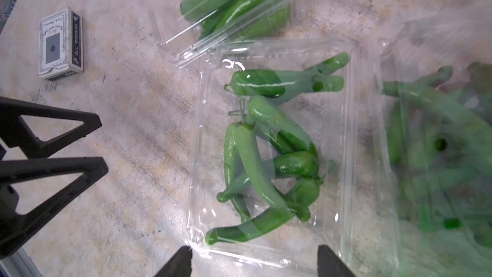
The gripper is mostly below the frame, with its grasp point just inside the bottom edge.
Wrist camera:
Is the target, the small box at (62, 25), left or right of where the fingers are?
left
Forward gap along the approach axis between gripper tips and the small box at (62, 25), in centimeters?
25.3 cm
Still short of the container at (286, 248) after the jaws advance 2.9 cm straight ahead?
yes
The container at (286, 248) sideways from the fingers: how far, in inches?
right by 1.3 in
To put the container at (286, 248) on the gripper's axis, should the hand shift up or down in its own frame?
down
